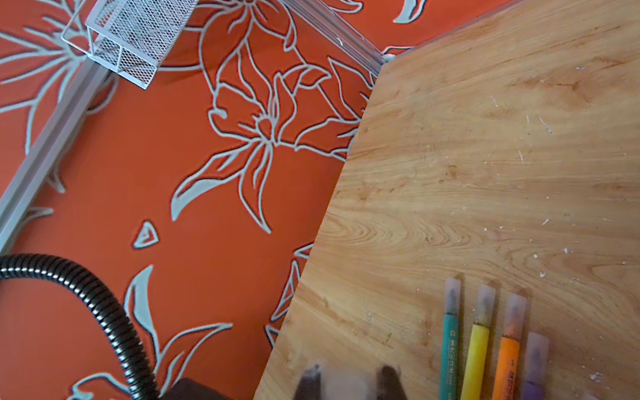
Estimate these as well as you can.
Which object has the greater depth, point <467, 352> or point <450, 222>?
I'd go with point <450, 222>.
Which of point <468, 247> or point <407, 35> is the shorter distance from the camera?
Point <468, 247>, I think.
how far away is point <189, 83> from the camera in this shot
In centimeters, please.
It's 65 centimetres away.
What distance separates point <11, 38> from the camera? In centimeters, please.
I'd say 54 centimetres.
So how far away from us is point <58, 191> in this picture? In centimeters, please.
It's 57 centimetres away.
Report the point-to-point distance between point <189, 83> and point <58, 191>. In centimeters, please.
Estimated: 24 centimetres.
